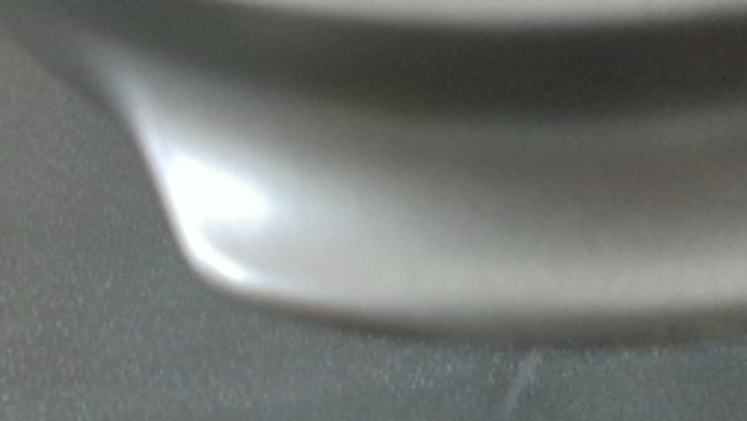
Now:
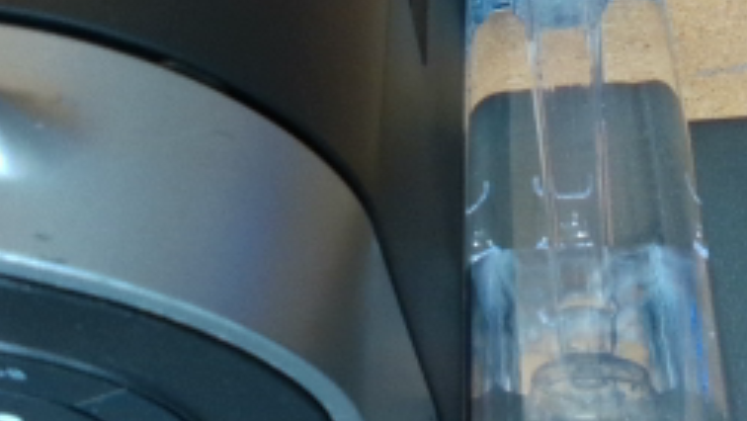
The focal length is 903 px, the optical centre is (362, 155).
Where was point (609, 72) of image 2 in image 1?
out of view
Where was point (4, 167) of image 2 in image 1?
out of view
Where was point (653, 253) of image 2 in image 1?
out of view
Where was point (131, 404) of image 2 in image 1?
out of view
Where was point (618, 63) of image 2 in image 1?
out of view
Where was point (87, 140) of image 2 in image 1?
out of view
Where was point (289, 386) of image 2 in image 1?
out of view
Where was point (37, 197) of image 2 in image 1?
out of view
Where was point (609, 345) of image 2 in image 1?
out of view
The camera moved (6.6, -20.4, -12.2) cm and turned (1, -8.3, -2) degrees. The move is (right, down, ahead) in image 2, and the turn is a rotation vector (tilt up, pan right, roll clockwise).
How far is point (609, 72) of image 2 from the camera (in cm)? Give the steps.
Same point in image 1: out of view, so can't triangulate
Depth ≈ 34.2 cm
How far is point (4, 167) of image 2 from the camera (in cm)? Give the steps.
Same point in image 1: out of view, so can't triangulate
Depth ≈ 10.5 cm
